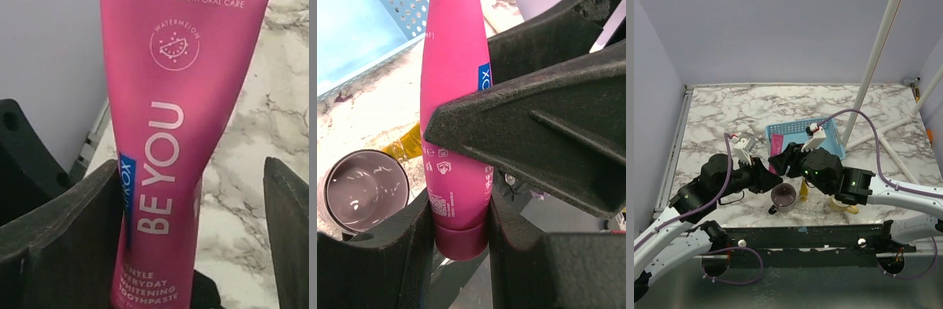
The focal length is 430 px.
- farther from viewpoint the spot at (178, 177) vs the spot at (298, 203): the spot at (178, 177)
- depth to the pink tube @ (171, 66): 4.5 in
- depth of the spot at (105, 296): 4.8 in
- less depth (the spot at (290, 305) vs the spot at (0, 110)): the spot at (290, 305)
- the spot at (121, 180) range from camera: 5.3 in
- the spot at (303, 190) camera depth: 4.2 in
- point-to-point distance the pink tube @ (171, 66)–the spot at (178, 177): 1.3 in
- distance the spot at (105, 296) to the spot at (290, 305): 1.9 in
